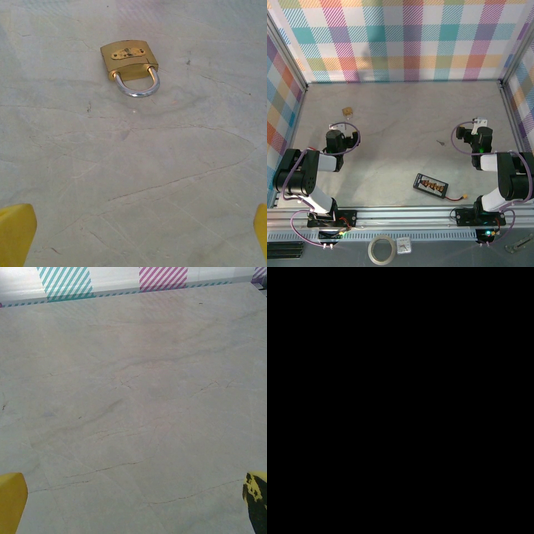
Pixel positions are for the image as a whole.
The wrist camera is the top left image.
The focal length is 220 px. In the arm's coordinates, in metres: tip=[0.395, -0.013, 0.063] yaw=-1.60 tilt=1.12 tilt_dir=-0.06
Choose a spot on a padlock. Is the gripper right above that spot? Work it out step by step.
Padlock: at (130, 65)
Going straight down, the gripper lands at: (140, 241)
Gap right in the picture: about -0.010 m
Gap up in the picture: about 0.141 m
Picture right, in the arm's axes = (cos(yaw), sin(yaw)) = (cos(-1.60), sin(-1.60)) = (-0.029, -1.000)
Picture up, in the arm's axes = (-sin(yaw), cos(yaw)) = (1.000, -0.029)
Move = gap right * picture right + gap up * picture up = -0.010 * (-0.029, -1.000) + 0.141 * (1.000, -0.029) = (0.141, 0.006) m
New position = tip + move = (0.395, -0.013) + (0.141, 0.006) = (0.536, -0.007) m
Distance to move = sqrt(0.141^2 + 0.006^2) = 0.141 m
Lined up (within 0.02 m)? 0.141 >= 0.02, so no
